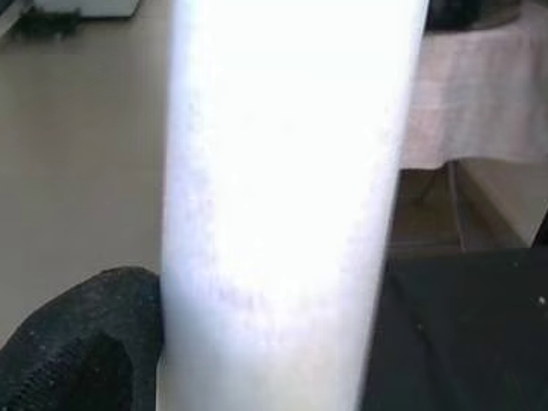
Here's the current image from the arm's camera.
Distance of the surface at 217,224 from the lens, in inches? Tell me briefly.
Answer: It's about 3.3 inches away.
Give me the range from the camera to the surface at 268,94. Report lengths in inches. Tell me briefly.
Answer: Roughly 3.1 inches.
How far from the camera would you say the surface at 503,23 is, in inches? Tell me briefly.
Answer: Depth: 34.1 inches.
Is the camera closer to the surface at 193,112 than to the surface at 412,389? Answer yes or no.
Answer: Yes
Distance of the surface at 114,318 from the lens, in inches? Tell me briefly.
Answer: About 3.1 inches from the camera.
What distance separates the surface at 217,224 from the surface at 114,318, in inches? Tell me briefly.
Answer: Just about 0.7 inches.
